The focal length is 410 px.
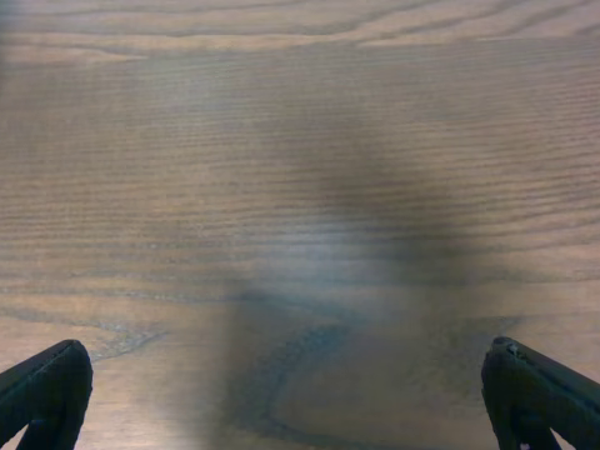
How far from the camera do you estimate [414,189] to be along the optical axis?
0.703 feet

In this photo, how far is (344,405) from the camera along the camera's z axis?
16.6 centimetres

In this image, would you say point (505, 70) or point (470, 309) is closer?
point (470, 309)

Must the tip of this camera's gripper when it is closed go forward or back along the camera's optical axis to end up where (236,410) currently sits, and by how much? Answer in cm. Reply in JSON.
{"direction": "forward", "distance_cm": 7.0}

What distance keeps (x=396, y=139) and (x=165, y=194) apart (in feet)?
0.43

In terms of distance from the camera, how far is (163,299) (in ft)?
0.61

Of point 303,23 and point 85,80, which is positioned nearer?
point 85,80

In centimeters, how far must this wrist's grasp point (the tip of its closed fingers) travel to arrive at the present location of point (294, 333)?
8.6

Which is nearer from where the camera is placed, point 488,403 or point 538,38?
point 488,403

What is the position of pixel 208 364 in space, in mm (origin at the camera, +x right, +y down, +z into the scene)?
(-40, 60, 173)

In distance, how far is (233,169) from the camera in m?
0.22

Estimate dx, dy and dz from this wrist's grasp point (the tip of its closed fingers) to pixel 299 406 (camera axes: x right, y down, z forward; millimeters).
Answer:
(4, 40, 71)

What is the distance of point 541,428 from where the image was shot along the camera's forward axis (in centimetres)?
7.9

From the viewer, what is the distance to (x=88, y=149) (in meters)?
0.23

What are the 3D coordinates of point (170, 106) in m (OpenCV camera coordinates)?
(-0.078, -0.071, 0.240)

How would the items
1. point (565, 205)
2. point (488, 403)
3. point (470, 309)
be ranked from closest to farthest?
point (488, 403) < point (470, 309) < point (565, 205)

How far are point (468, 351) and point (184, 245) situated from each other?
138 millimetres

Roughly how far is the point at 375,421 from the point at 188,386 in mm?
78

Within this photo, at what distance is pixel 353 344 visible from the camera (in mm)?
178

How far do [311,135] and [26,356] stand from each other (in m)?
0.18

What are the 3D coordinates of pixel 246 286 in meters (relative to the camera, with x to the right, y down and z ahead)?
(-0.025, 0.029, 0.189)

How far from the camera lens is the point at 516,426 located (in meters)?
0.09

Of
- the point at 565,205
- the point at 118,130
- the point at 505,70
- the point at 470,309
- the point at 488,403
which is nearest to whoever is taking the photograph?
the point at 488,403

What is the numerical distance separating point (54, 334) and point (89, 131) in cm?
11.8

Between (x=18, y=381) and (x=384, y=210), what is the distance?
0.559 feet

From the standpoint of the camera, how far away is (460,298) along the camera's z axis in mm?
188

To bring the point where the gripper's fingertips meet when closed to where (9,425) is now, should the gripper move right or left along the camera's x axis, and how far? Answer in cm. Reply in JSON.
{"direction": "left", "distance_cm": 4.6}
